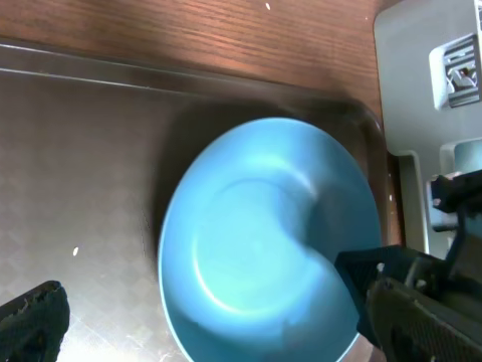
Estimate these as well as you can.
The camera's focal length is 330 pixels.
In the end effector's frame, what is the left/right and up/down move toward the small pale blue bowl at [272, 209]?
5.1 cm to the right, then 8.1 cm down.
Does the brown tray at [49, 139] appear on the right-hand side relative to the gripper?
No.
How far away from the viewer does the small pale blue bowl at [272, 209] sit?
29.7 cm.
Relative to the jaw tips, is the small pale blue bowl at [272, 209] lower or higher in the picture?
Higher.
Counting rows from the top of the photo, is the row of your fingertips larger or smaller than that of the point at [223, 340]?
Smaller.
